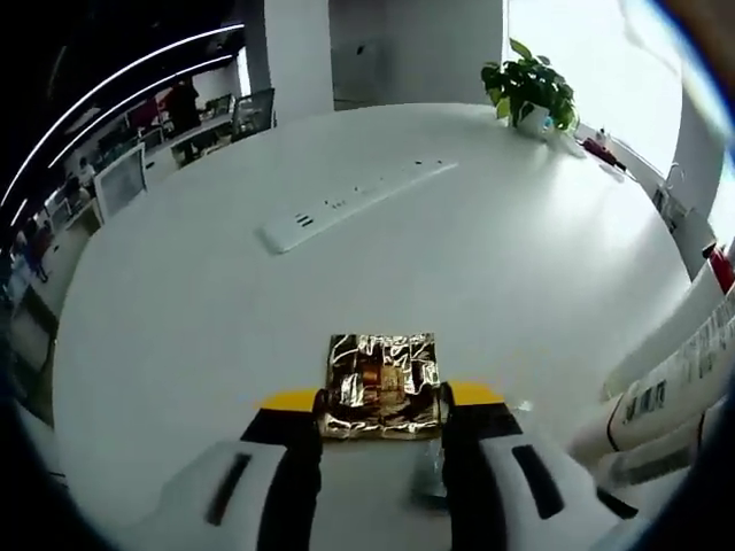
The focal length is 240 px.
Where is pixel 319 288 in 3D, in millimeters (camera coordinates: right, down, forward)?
(-38, 9, 173)

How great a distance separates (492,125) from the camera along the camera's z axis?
632 mm

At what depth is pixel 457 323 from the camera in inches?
5.86

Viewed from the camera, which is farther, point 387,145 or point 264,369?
point 387,145

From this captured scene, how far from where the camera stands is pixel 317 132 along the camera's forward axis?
0.497 metres

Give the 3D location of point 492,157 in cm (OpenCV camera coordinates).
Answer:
(22.3, -21.9, 37.1)

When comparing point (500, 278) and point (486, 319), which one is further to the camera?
point (500, 278)

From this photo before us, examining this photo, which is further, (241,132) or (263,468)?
(241,132)

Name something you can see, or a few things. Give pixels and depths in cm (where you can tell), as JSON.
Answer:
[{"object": "small gold-wrapped box", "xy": [381, 385], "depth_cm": 12.0}, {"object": "white bench", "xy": [207, 287], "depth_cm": 17.7}, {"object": "white power strip", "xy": [356, 203], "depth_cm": 25.0}, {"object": "potted plant", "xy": [531, 92]}]

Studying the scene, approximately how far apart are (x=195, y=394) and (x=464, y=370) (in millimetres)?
172

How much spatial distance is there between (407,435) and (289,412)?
0.192ft

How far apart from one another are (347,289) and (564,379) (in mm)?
167

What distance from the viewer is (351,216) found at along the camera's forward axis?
0.765ft

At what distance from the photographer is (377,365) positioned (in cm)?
12.8

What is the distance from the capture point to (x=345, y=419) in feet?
0.352

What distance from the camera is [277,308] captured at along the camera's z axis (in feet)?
0.530

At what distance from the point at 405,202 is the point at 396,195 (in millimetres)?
18

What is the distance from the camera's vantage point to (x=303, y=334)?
14.7 cm
